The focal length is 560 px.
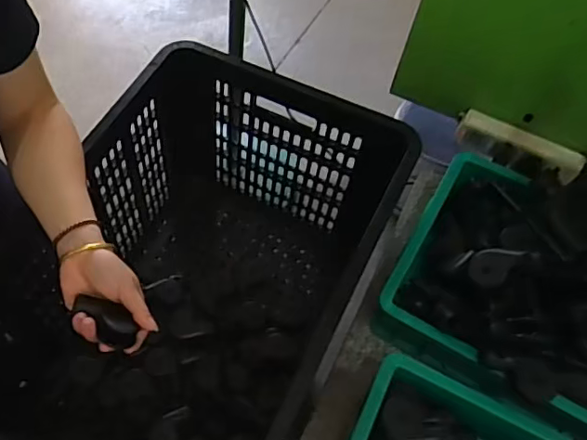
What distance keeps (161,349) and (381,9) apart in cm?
184.0

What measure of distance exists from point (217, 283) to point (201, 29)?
4.557 ft

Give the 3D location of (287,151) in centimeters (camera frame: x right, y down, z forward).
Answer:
(-1.3, -10.1, 82.8)

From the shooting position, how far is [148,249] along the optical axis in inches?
37.05

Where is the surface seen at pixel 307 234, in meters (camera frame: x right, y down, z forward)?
(0.019, 0.023, 0.937)

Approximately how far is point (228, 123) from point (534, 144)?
0.442 m

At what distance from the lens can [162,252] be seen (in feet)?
3.035

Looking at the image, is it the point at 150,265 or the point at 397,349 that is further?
the point at 150,265

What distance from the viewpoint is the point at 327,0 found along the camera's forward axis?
2.118 metres

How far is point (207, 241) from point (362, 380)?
1.185 ft

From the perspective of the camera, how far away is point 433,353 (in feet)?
2.207

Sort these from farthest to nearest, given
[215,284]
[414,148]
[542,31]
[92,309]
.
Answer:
1. [215,284]
2. [542,31]
3. [414,148]
4. [92,309]

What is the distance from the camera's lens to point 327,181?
84.2 centimetres

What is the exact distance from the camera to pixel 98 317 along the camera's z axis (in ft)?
1.680

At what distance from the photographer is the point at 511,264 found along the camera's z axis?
617 millimetres

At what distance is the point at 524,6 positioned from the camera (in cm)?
75.8

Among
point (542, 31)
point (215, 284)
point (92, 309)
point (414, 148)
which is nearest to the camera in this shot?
point (92, 309)

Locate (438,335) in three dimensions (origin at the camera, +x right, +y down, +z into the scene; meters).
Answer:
(0.149, 0.122, 0.621)

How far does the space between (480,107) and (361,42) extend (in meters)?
1.423

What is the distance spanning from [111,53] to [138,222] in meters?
1.232

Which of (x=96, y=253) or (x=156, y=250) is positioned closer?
(x=96, y=253)

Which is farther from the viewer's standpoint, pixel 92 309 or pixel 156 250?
pixel 156 250

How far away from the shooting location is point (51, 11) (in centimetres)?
198.2
